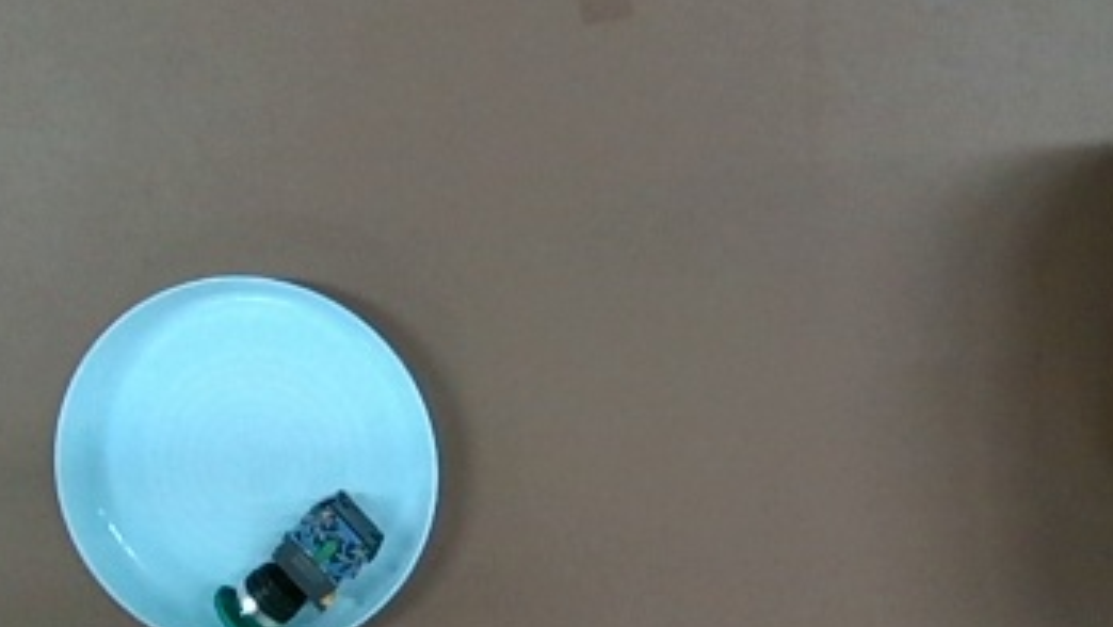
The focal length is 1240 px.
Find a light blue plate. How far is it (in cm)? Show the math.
Position in the image: (238, 401)
Endpoints: (108, 329), (382, 603)
Span in pixels = sqrt((382 - 108)**2 + (603 - 329)**2) = 387 px
Physical span ~ 18.5 cm
Distance = focal length * physical span / span in pixels = 1240 * 18.5 / 387 = 59.3 cm
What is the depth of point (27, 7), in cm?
58.6
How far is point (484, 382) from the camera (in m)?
0.598
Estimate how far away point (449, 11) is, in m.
0.577
